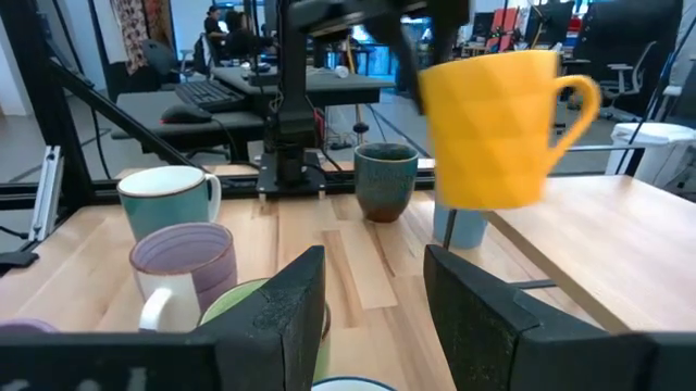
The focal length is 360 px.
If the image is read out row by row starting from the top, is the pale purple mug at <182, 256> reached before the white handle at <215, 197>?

No

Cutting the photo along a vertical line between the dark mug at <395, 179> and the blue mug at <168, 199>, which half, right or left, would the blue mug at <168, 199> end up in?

Left

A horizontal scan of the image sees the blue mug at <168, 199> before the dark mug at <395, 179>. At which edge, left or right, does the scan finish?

Right

